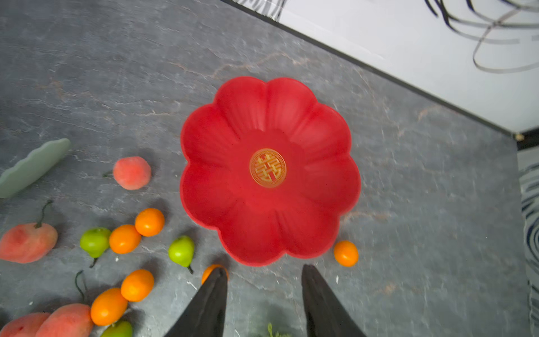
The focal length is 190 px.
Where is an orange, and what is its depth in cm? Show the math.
Pixel: (137, 284)
Edge pixels: (128, 275), (147, 295)
Apparent span = sqrt((147 - 128)**2 + (295 - 275)**2) = 28 px
True span ~ 3.1 cm
Distance = focal length * true span / apparent span = 190 * 3.1 / 28 = 21.0 cm
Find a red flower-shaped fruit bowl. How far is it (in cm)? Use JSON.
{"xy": [270, 184], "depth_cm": 30.2}
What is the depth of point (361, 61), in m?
0.426
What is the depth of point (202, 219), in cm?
22.9
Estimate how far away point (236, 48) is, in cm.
36.2
